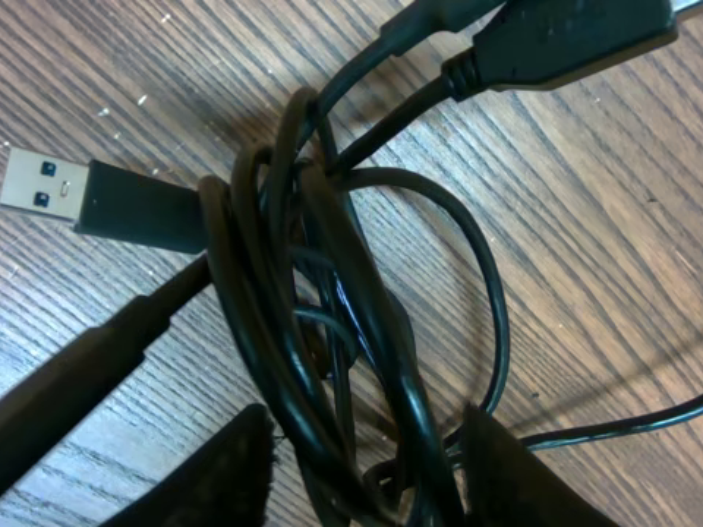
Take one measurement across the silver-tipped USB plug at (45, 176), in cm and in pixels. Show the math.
Real span ~ 1.1 cm
Edge pixels: (38, 212), (50, 156)
Span in pixels = sqrt((50 - 38)**2 + (212 - 156)**2) = 57 px
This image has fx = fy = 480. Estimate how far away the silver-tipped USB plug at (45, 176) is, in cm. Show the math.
Distance from the camera = focal length * real span / span in pixels = 480 * 1.1 / 57 = 9.3 cm
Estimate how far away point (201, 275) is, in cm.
7.6
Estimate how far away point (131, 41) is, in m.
0.129
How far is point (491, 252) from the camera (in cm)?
15.8
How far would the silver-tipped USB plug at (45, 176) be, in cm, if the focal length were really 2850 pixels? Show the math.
Distance from the camera = focal length * real span / span in pixels = 2850 * 1.1 / 57 = 55.0 cm
